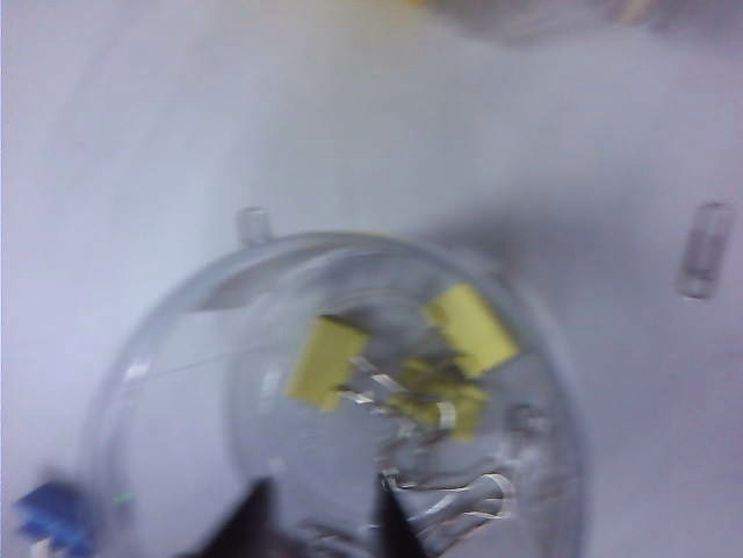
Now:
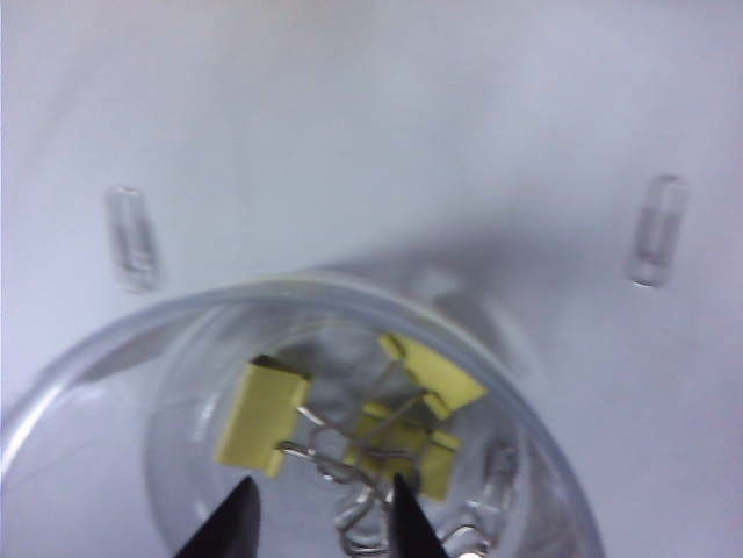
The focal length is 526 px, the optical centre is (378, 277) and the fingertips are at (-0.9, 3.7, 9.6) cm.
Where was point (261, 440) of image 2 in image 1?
[322, 380]
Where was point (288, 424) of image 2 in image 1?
[344, 370]
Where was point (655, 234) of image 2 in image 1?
[703, 253]
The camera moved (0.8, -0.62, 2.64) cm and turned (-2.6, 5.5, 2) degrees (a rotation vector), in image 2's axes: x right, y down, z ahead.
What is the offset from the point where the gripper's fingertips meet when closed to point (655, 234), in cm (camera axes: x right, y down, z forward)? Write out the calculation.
Match in image 1: (703, 253)
Lens distortion: small, but the parallax is too slight for a reliable depth
Depth by eye ≈ 13.4 cm
Right of the camera = (x − centre x) × depth / focal length = (655 − 378) × 13.4 / 526 = 7.1 cm
Down from the camera = (y − centre y) × depth / focal length = (234 − 277) × 13.4 / 526 = -1.1 cm
Offset = (right, down, depth) − fingertips = (7.1, -1.1, 13.4) − (-0.9, 3.7, 9.6) = (8.0, -4.8, 3.8) cm
Between the fingers? no
